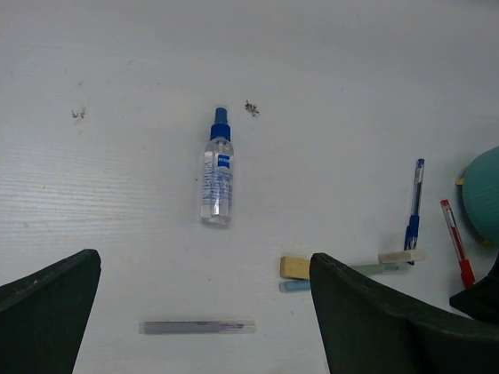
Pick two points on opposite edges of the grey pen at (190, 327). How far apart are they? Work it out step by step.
Actual span ≈ 12.0 cm
Opposite edges: (139, 328), (254, 326)
Apparent span = √((254 - 139)² + (328 - 326)²) = 115 px
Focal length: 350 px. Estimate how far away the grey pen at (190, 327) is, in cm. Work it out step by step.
Distance from the camera = focal length · actual span / apparent span = 350 · 12.0 / 115 = 36.5 cm
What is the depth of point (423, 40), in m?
0.53
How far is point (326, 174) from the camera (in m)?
0.43
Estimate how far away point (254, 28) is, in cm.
44.9
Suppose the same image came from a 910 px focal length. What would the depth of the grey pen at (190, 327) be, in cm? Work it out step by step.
Distance from the camera = focal length · actual span / apparent span = 910 · 12.0 / 115 = 95.0 cm
